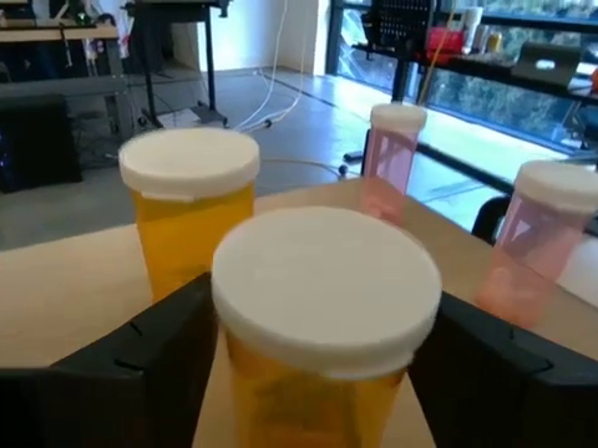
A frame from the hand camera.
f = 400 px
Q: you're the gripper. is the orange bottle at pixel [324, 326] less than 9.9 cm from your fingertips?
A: yes
